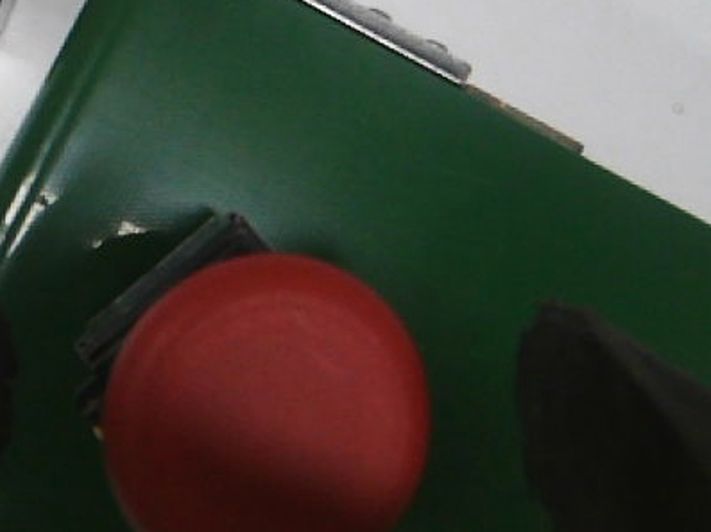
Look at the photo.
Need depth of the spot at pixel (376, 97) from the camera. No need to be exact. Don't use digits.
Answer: eighteen centimetres
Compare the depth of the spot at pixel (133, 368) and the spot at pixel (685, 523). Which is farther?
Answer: the spot at pixel (133, 368)
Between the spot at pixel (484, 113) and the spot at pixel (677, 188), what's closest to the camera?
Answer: the spot at pixel (484, 113)
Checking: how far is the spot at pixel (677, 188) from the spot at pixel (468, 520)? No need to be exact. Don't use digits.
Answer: fifteen centimetres
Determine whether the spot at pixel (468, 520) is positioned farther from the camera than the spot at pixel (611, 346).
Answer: yes
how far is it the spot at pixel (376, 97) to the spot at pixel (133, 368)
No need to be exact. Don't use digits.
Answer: nine centimetres
